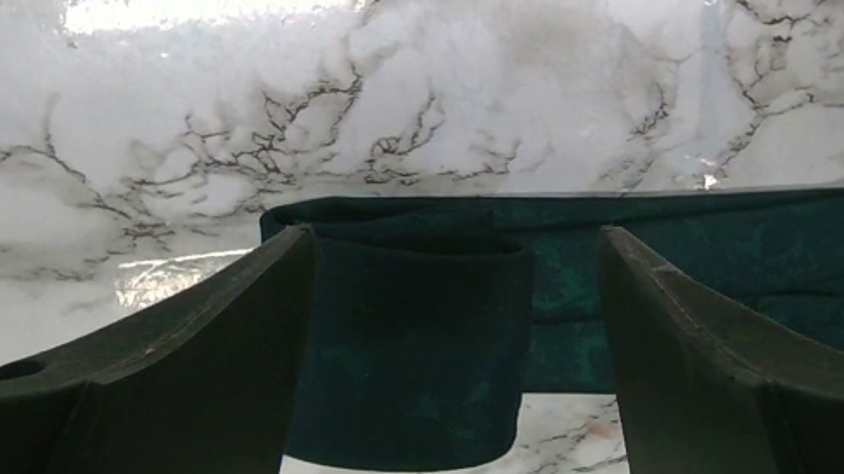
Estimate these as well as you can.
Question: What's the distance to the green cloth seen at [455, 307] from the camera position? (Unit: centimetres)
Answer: 18.5

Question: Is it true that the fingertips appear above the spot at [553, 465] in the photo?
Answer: yes

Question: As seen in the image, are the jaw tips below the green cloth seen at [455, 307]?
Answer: no

